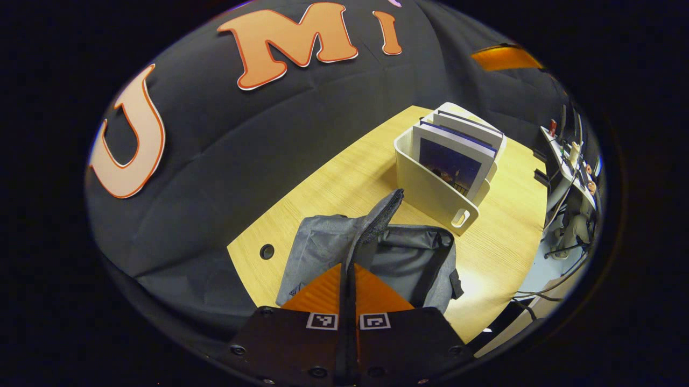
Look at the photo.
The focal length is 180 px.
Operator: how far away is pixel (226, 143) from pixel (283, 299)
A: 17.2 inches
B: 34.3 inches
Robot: A
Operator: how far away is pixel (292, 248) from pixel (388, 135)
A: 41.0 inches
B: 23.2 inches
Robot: B
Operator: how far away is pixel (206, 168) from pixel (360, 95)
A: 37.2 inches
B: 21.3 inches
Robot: B
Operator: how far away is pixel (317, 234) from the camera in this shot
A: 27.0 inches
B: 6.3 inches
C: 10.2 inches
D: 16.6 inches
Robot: D
